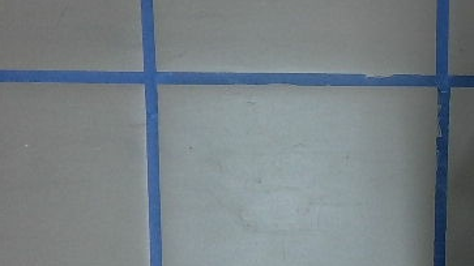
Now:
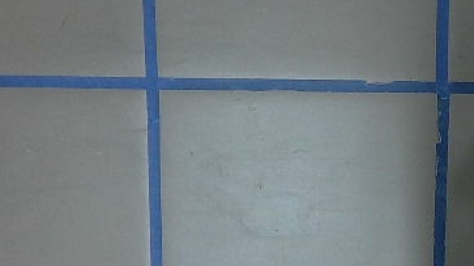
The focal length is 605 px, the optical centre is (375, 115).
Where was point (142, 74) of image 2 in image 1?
[141, 69]
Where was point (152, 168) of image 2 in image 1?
[150, 163]
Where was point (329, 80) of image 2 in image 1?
[329, 73]
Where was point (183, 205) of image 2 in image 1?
[182, 200]
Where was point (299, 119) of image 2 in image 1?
[299, 113]
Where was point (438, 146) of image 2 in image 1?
[438, 140]
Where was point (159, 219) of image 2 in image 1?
[159, 214]
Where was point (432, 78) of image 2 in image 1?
[433, 72]
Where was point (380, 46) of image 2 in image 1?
[380, 39]
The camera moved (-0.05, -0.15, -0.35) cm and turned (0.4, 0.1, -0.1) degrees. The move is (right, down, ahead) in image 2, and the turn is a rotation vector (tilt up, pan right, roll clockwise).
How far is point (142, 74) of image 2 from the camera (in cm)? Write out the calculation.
In image 1: (141, 69)
Lens distortion: small
Corrected for the turn = (141, 69) rotated by (-0.4, -0.1, 0.1) degrees = (140, 73)
Shift in x = 140 - 142 = -2 px, too small to triangulate
Estimated depth ~ 49.4 cm
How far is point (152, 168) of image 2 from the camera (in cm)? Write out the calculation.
In image 1: (150, 163)
Lens distortion: small
Corrected for the turn = (150, 163) rotated by (-0.4, -0.1, 0.1) degrees = (149, 167)
Shift in x = 149 - 152 = -3 px, too small to triangulate
Estimated depth ~ 50.4 cm
